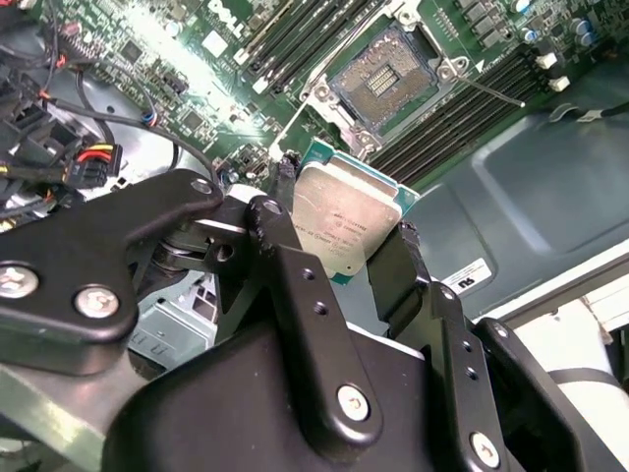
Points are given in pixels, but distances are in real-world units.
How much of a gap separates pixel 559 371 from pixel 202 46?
15.39 inches

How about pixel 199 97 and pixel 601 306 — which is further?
pixel 601 306

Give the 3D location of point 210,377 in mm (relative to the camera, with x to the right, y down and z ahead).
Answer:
(-17, 23, 62)

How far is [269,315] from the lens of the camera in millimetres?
85

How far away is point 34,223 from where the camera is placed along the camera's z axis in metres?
0.069

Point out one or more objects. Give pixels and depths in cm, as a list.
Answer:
- green board (167, 45): 26.0 cm

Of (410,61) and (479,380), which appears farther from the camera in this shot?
(410,61)

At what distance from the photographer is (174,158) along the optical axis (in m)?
0.309

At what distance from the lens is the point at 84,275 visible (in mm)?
64

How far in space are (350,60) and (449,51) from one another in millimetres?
67

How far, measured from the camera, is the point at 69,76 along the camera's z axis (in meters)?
0.275

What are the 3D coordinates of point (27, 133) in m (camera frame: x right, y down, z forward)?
(-0.163, -0.058, 0.219)

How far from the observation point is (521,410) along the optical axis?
3.78 inches

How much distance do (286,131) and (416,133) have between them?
0.321 feet

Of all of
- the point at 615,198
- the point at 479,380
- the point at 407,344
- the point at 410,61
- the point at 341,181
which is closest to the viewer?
the point at 479,380

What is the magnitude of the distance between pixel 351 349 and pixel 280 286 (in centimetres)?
2.0

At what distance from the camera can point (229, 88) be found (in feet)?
0.907

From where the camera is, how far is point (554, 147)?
0.830 ft
